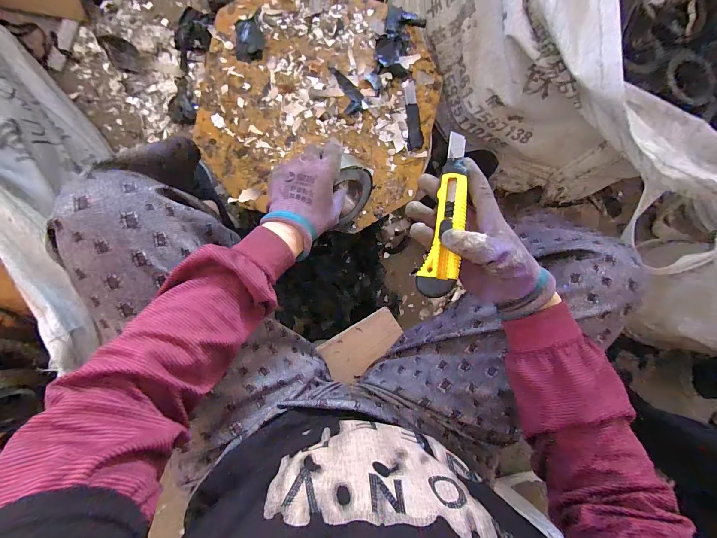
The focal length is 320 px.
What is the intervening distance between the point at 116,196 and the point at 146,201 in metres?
0.024

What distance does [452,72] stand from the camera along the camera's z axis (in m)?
0.599

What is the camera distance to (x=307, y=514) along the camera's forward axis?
21.8 centimetres

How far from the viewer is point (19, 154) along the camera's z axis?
0.477m

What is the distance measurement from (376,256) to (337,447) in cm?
55.7

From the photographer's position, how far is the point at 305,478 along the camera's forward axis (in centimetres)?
24.1

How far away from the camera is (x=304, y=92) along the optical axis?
1.640ft

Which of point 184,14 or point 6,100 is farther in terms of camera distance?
point 184,14

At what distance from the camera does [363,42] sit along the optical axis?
0.501m

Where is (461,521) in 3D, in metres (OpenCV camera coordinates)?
(0.074, 0.181, 0.229)

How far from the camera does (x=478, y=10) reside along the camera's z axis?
0.528 meters

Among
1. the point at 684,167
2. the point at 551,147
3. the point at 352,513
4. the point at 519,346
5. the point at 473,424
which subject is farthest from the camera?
the point at 551,147

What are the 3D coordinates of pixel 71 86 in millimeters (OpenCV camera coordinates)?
(-628, -401, 700)

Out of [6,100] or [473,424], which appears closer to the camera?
[473,424]

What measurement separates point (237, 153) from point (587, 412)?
54.8cm

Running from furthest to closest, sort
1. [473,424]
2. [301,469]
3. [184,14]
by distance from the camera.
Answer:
[184,14]
[473,424]
[301,469]

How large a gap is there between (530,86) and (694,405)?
100.5cm

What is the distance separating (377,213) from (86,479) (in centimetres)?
44.8

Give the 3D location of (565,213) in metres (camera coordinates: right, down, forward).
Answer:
(0.559, -0.150, 0.852)

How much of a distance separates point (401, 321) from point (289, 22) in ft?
2.164

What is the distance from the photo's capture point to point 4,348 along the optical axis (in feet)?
1.785

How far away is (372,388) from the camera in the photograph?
0.463 meters

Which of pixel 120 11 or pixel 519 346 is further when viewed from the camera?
pixel 120 11
